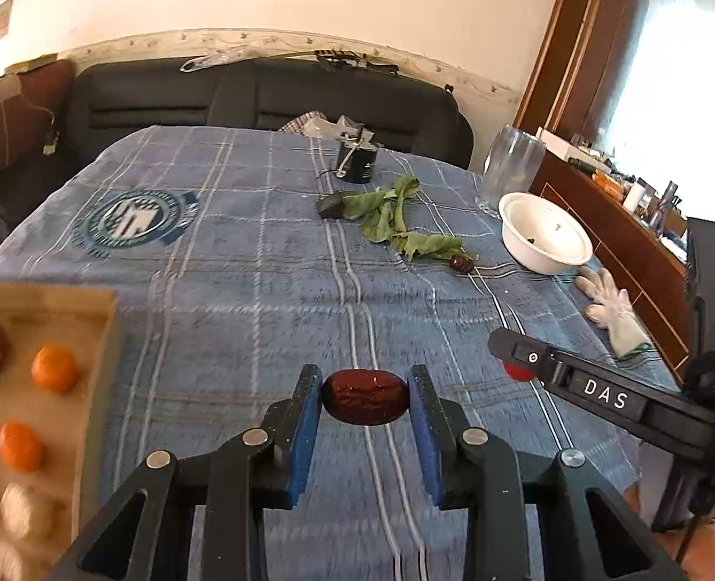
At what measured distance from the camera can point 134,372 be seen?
18.3 centimetres

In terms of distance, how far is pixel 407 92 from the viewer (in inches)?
44.57

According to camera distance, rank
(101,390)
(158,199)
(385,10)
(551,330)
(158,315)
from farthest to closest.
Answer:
(385,10)
(158,199)
(551,330)
(158,315)
(101,390)

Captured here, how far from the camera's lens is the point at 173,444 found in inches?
6.21

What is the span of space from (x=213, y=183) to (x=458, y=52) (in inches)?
55.06

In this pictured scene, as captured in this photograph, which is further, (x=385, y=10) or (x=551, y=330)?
(x=385, y=10)

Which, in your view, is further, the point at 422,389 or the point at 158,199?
the point at 158,199

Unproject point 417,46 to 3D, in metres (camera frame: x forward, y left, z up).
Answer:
(1.158, -0.260, 1.090)

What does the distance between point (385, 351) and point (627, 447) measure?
0.863 feet

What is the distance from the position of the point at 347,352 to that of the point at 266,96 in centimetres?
117.3

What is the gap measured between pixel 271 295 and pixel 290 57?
1306 millimetres

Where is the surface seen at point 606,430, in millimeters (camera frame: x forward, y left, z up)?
(222, -234, -133)

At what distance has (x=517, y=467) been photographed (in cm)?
6.4

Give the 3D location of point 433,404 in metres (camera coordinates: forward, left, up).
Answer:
(0.094, -0.023, -0.035)

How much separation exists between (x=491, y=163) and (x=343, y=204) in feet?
0.933

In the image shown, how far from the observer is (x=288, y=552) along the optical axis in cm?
13.0

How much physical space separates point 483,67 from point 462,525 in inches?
66.66

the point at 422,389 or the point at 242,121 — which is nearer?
the point at 422,389

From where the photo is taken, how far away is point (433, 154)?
1203 mm

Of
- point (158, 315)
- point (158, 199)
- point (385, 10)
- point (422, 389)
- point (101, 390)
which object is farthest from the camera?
point (385, 10)

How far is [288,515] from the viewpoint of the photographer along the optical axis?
14.6 cm

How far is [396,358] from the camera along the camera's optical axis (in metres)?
0.245

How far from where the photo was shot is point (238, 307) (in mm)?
233
